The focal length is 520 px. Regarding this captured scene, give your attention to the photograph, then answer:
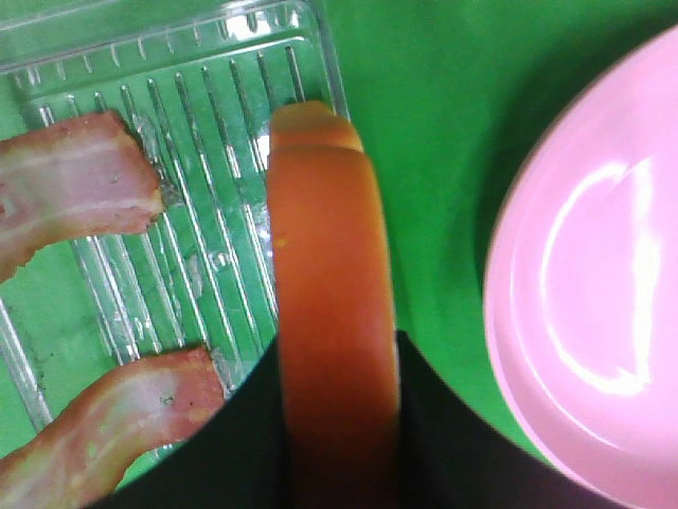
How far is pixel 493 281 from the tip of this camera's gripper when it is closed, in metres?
0.09

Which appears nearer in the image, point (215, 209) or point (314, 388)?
point (314, 388)

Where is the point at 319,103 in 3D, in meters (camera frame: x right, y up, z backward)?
(-0.007, 0.048, -0.196)

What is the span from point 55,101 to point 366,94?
120 millimetres

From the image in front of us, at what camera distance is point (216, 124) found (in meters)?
0.21

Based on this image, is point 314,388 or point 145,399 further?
point 145,399

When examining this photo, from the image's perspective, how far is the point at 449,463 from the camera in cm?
6.9

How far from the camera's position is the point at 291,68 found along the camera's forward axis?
19.9 centimetres

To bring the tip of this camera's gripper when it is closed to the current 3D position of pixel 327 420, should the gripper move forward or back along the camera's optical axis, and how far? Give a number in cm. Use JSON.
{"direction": "back", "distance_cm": 4.3}

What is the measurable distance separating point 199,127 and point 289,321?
14.7cm

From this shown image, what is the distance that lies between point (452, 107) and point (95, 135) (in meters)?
0.14

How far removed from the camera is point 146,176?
0.21 m

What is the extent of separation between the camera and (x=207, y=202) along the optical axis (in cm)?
21.5

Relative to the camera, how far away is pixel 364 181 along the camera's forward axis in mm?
85

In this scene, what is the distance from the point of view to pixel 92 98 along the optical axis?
0.20 metres

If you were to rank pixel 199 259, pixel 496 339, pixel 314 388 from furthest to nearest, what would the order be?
pixel 199 259 → pixel 496 339 → pixel 314 388

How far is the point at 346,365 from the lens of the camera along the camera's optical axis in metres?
0.08

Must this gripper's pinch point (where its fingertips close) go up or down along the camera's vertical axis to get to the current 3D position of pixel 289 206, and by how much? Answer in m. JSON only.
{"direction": "up", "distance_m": 0.036}

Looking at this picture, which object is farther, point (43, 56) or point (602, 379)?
point (602, 379)

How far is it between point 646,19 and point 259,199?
0.16m

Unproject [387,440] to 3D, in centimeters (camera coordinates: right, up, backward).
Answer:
(0.8, -3.2, -7.9)

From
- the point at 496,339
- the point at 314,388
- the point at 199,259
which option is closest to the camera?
the point at 314,388

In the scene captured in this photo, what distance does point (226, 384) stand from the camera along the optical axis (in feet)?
0.77

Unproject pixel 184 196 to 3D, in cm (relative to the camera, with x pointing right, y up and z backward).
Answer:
(-6.2, 1.4, -21.4)

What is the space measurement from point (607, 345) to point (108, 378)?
0.21m

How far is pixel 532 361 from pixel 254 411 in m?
0.16

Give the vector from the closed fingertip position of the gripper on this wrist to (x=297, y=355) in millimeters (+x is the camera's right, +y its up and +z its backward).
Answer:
(-6, 13, 43)
